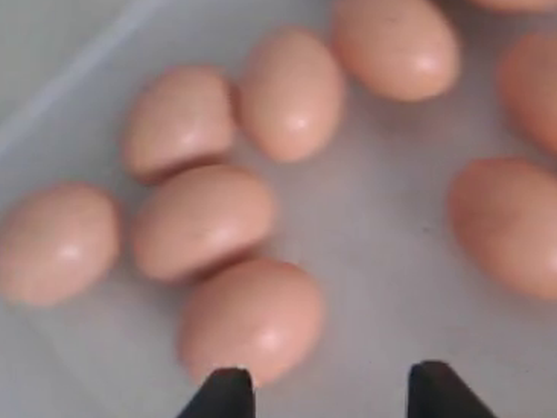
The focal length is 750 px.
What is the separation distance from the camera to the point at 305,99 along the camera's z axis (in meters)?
0.286

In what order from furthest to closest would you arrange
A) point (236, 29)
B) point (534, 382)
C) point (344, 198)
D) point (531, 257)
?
point (236, 29), point (344, 198), point (534, 382), point (531, 257)

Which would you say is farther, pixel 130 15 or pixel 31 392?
pixel 130 15

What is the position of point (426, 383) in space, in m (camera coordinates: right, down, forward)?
(0.022, 0.026, 0.108)

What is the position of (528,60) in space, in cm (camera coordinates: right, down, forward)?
(9.1, -5.4, 26.9)

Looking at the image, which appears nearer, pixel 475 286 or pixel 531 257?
pixel 531 257

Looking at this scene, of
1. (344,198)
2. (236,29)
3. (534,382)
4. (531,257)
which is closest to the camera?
(531,257)

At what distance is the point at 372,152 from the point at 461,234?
0.242 feet

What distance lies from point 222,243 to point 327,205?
0.193ft

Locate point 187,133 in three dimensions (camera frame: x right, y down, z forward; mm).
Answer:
(-35, -30, 296)

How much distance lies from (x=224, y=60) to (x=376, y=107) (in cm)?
7.5

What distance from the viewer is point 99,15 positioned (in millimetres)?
376

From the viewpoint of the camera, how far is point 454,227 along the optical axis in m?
0.262

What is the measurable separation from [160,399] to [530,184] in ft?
0.547

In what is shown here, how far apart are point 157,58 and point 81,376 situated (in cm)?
14.9

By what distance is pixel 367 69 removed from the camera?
0.291m

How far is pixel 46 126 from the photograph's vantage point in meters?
0.360

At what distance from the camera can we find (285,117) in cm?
28.5

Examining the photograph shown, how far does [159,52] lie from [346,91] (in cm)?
9.4

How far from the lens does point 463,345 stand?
0.284 m

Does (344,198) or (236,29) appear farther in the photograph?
(236,29)

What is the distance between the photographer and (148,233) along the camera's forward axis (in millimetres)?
281

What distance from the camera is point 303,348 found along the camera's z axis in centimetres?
26.5
